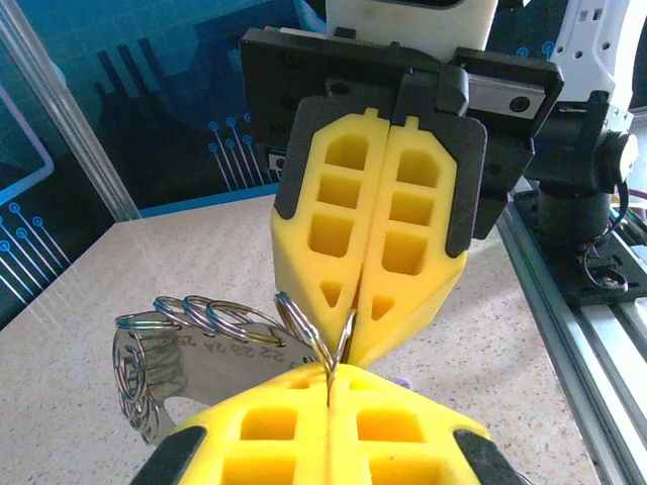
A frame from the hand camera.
**Please tell me the depth of pixel (x=358, y=99) as seen from the camera.**
From the viewpoint of this photo, pixel (x=358, y=99) is 11.1 cm away.

**Please tell me the depth of pixel (x=429, y=422) as seen from the camera.**
From the viewpoint of this photo, pixel (x=429, y=422) is 6.4 cm away.

**Please tell me the depth of pixel (x=133, y=401) as seen from the camera.**
From the viewpoint of this photo, pixel (x=133, y=401) is 14.6 cm away.

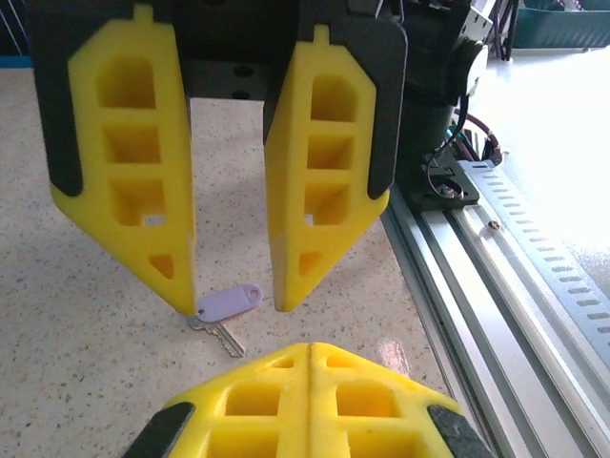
**Please tell me the depth of pixel (x=241, y=312) as seen from the camera.**
From the viewpoint of this photo, pixel (x=241, y=312) is 26.2 cm away.

**Please tell me the depth of pixel (x=27, y=169) as seen from the camera.**
From the viewpoint of this photo, pixel (x=27, y=169) is 36.6 cm away.

**Please tell me the depth of pixel (x=272, y=35) as seen from the camera.**
From the viewpoint of this photo, pixel (x=272, y=35) is 10.5 cm away.

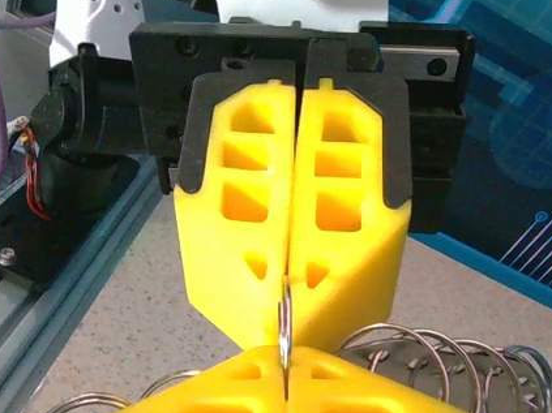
**Please tell me the depth of pixel (x=445, y=136) as seen from the camera.**
From the viewpoint of this photo, pixel (x=445, y=136) is 15.7 cm away.

**Please tell me the depth of pixel (x=306, y=145) as seen from the camera.**
From the viewpoint of this photo, pixel (x=306, y=145) is 11.6 cm away.

**Please tell me the depth of pixel (x=334, y=205) as seen from the camera.**
From the viewpoint of this photo, pixel (x=334, y=205) is 11.1 cm away.

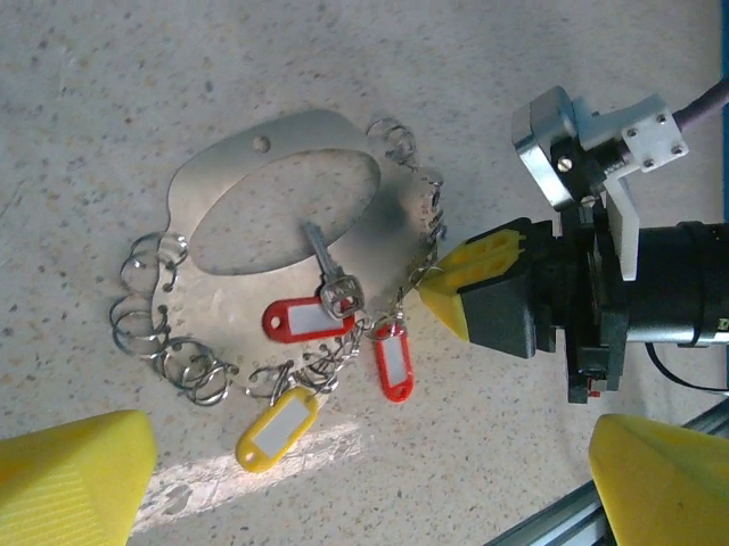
**Please tell me the depth of pixel (x=481, y=519) as seen from the camera.**
From the viewpoint of this photo, pixel (x=481, y=519) is 32.0 cm away.

**Please tell me the depth of pixel (x=501, y=451) as seen from the camera.**
From the viewpoint of this photo, pixel (x=501, y=451) is 33.4 cm away.

**Please tell me the depth of pixel (x=529, y=77) as seen from the camera.**
From the viewpoint of this photo, pixel (x=529, y=77) is 35.6 cm away.

